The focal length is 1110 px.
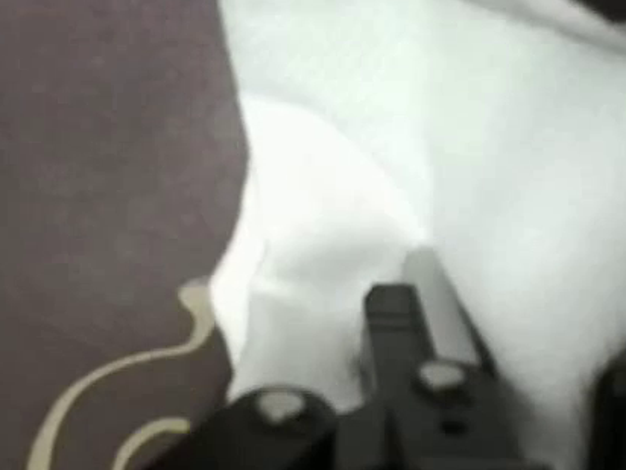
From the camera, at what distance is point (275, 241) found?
17.1cm

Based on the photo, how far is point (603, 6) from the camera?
0.571 ft

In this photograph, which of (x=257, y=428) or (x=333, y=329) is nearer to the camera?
(x=257, y=428)

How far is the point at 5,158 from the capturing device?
0.628 feet

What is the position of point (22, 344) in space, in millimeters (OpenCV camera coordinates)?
(-52, 20, 200)

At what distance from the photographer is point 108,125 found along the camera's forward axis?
188 millimetres

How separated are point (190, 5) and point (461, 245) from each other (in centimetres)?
6.3

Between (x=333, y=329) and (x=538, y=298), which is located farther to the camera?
(x=333, y=329)

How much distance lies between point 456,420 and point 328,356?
48mm

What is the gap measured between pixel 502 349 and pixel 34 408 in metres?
0.098

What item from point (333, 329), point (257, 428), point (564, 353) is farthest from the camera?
point (333, 329)

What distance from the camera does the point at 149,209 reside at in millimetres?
191

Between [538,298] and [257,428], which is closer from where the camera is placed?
[257,428]

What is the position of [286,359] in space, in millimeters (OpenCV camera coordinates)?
(-4, 19, 170)

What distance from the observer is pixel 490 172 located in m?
0.150

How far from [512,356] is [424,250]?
0.025 metres

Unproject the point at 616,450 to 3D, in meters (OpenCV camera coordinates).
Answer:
(0.035, 0.025, 0.132)

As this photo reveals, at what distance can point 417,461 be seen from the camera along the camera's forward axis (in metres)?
0.112

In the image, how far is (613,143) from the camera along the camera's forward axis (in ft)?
0.467

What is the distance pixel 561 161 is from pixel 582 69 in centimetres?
1.3

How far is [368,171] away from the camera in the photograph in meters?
0.164

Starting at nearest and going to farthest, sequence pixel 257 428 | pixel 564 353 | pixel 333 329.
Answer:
pixel 257 428, pixel 564 353, pixel 333 329
